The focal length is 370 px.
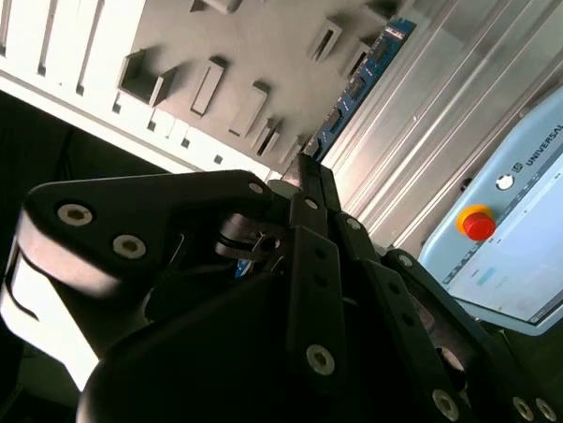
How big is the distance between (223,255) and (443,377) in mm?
66

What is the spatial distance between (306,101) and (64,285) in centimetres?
33.2

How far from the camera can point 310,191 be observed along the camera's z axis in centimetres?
13.5

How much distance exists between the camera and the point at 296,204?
0.394 feet

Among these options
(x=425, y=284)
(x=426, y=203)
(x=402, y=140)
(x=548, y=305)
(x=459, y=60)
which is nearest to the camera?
(x=425, y=284)

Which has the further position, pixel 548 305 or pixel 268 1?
pixel 548 305

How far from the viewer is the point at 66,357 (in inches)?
2.91

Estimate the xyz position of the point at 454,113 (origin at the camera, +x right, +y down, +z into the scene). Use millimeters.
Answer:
(177, -100, 375)

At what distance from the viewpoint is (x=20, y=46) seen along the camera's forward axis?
1.196 ft

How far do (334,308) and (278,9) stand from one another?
0.319 metres

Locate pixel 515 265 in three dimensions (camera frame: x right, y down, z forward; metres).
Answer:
(0.276, 0.063, 0.431)

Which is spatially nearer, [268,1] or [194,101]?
[268,1]

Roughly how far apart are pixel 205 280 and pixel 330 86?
0.997ft

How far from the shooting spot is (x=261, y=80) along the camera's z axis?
362 millimetres

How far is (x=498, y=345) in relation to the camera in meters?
0.101

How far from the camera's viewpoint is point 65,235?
0.069 metres

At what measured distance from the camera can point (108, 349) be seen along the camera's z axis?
6.6cm

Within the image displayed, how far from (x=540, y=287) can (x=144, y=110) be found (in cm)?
51.2

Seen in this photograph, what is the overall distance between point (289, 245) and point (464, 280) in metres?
0.410

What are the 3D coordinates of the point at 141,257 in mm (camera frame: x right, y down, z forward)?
(-27, 9, 73)

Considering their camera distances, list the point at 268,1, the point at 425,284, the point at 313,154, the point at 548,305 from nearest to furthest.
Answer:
the point at 425,284 < the point at 313,154 < the point at 268,1 < the point at 548,305

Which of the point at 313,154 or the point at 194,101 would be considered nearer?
the point at 313,154

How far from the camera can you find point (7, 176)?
1359 mm
